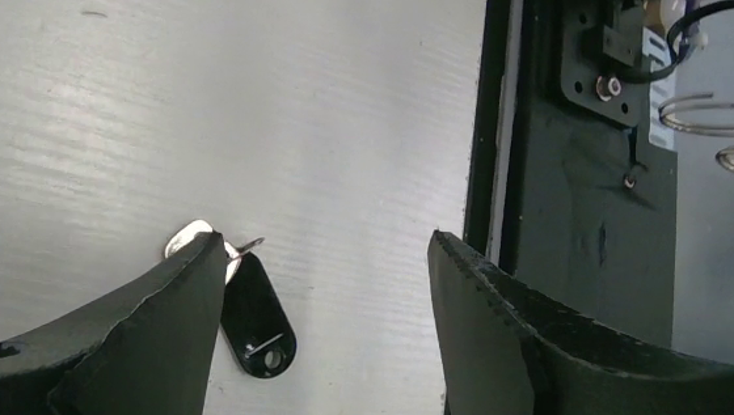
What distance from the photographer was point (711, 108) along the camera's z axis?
0.379 metres

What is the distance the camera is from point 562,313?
9.5 centimetres

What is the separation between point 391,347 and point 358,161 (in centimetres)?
7.7

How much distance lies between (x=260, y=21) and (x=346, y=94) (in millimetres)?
45

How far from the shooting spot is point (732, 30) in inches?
15.78

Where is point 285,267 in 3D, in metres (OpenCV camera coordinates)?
(-0.031, 0.022, 0.211)

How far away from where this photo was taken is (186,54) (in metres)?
0.196

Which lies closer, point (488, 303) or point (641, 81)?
point (488, 303)

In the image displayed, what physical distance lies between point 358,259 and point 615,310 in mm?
166

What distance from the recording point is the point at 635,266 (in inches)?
12.92

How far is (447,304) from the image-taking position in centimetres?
12.9

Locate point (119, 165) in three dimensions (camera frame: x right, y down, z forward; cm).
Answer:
(-8.1, -1.4, 18.1)

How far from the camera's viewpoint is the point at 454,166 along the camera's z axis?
260 millimetres

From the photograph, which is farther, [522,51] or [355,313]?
[522,51]

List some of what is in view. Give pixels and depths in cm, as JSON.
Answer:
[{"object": "white table", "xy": [36, 53], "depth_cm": 16.9}]

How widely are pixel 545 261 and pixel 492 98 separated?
86 millimetres

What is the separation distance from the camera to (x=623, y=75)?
1.057 feet
